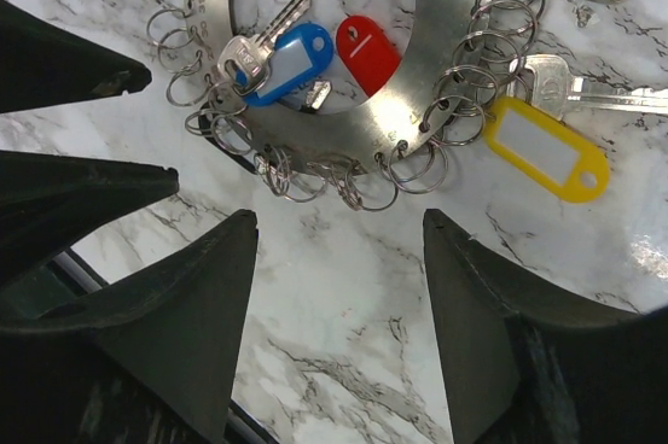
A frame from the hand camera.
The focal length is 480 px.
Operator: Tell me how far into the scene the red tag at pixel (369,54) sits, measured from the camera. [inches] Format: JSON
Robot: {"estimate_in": 7.3}
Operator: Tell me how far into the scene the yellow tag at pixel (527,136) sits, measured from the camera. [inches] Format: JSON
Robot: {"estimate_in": 6.5}
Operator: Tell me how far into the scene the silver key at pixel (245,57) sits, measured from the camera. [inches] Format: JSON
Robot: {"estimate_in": 8.2}
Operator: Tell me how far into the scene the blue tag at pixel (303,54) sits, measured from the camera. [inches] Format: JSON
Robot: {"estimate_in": 7.8}
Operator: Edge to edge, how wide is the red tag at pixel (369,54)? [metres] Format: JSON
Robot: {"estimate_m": 0.021}
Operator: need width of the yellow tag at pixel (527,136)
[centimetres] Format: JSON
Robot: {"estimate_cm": 2.1}
